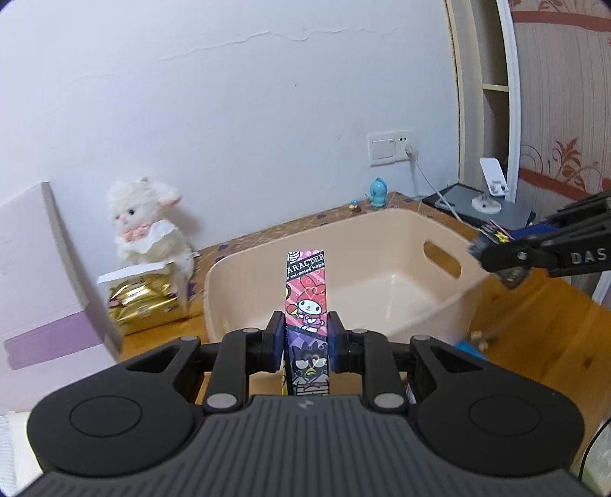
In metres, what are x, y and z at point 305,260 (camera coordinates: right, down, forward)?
(-0.001, 0.005, 0.169)

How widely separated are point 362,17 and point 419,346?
31.62 inches

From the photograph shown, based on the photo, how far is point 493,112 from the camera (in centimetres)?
80.7

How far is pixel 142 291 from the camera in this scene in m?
0.425

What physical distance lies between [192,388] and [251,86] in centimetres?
62.6

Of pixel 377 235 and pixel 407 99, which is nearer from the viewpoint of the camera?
pixel 377 235

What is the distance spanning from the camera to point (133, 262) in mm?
472

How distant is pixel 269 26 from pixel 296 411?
2.305 feet

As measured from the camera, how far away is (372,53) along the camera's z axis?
61.1 centimetres

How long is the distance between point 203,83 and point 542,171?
0.967 metres

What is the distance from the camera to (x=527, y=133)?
25.06 inches

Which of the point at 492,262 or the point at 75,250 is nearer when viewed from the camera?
the point at 492,262

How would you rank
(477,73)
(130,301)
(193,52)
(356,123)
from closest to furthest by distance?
(130,301)
(193,52)
(356,123)
(477,73)

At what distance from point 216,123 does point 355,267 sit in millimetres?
422

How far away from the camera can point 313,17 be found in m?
0.515

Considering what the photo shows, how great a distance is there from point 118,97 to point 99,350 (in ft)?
1.869

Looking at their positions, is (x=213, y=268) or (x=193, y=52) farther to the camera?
(x=193, y=52)

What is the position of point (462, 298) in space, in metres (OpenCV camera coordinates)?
(0.149, 0.045, 0.242)

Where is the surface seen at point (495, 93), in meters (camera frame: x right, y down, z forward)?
(0.683, -0.573, 0.748)

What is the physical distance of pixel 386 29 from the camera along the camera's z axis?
589 millimetres

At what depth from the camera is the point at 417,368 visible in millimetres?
83

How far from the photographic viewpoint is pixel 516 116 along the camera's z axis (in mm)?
648

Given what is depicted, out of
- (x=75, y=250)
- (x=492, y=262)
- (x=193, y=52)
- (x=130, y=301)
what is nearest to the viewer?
(x=492, y=262)
